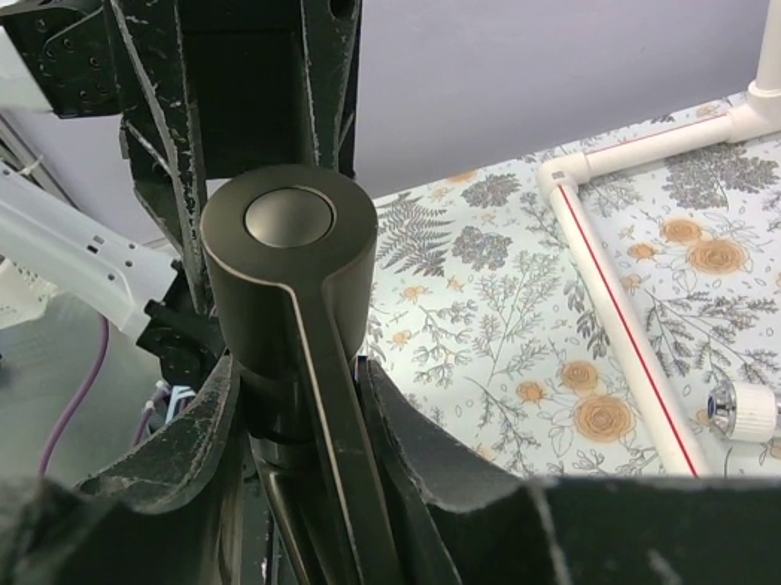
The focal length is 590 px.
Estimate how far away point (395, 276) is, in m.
0.612
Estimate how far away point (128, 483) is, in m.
0.074
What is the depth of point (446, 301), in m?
0.561
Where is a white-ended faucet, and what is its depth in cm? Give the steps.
Position in the image: (747, 411)
Edge pixels: (748, 384), (748, 442)
Apparent size = 442 - 384 = 58 px
True size ≈ 3.6 cm
Depth = focal length · true size / apparent size = 590 · 3.6 / 58 = 36.6 cm
